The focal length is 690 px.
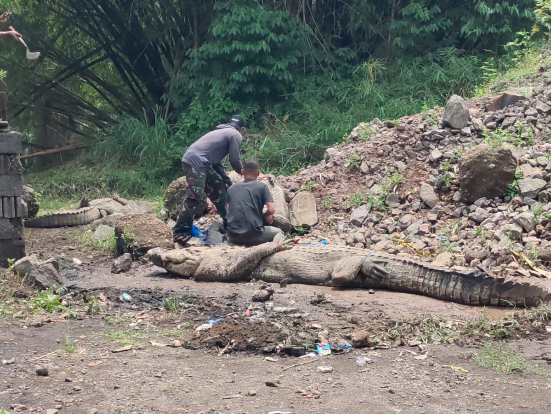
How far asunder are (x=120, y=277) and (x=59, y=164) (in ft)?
34.4

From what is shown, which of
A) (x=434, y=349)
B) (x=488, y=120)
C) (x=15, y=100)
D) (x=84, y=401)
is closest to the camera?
(x=84, y=401)

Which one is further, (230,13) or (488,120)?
(230,13)

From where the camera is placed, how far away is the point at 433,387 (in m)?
4.09

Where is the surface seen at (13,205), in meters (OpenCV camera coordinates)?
(-2.75, -0.01, 7.32)

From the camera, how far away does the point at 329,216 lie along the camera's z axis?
9386 millimetres

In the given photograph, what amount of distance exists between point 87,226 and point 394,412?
7755 mm

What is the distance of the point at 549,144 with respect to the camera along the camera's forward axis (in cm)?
910

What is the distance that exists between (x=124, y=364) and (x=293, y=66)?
11414 mm

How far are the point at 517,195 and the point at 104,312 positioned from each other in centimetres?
513

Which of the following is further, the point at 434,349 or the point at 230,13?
the point at 230,13

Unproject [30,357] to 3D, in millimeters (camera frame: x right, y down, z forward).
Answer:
(-1660, 1019, 4737)

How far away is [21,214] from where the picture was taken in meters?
7.38

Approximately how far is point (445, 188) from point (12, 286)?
5379mm

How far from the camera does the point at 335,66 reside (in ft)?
51.3

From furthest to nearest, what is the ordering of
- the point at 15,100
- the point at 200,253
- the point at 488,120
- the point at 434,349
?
the point at 15,100, the point at 488,120, the point at 200,253, the point at 434,349

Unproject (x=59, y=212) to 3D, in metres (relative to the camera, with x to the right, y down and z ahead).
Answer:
(-3.79, 0.09, 12.23)

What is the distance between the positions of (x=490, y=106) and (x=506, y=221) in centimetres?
299

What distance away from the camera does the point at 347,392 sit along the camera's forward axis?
159 inches

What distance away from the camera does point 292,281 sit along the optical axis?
7049 millimetres

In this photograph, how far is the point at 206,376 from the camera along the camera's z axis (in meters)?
4.33

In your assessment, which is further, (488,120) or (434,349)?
(488,120)

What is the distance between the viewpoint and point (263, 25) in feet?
46.1
